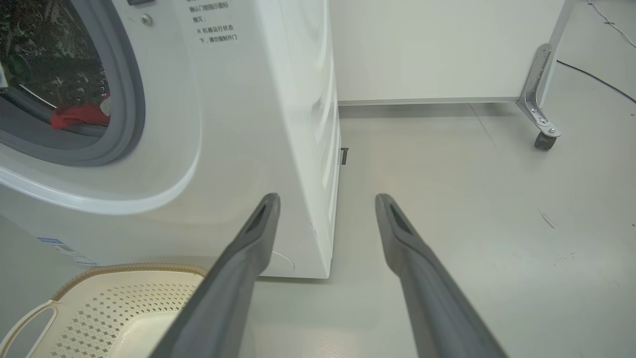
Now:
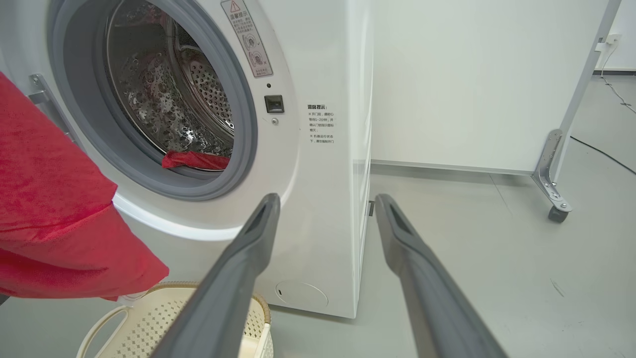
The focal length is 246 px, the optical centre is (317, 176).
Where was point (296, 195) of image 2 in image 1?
[212, 138]
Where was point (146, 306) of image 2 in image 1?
[80, 297]
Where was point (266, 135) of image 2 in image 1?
[141, 45]
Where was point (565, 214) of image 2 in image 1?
[553, 139]
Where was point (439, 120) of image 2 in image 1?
[414, 44]
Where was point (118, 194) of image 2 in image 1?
[9, 169]
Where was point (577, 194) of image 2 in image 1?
[564, 118]
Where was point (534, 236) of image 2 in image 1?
[521, 167]
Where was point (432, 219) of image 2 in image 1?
[410, 160]
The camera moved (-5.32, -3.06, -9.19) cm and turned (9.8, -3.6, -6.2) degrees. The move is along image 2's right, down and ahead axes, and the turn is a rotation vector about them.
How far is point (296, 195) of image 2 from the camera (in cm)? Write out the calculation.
In image 1: (212, 138)
Lens distortion: small
Without the rotation = (212, 138) rotated by (-9.8, 3.6, 6.2) degrees = (233, 171)
Parallax in x = 233 - 296 = -63 px
Pixels from centre = 233 - 317 = -84 px
Depth = (focal length * move right - pixels from centre * move ahead) / parallax = (246 * (-5.32) - (-84) * (-9.19)) / (-63) = (-1308.72 - 771.96) / (-63) = -2080.68 / (-63) = 33.0 cm
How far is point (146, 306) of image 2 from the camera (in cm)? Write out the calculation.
In image 1: (80, 297)
Lens distortion: too large to triangulate
Estimated depth: about 43.9 cm
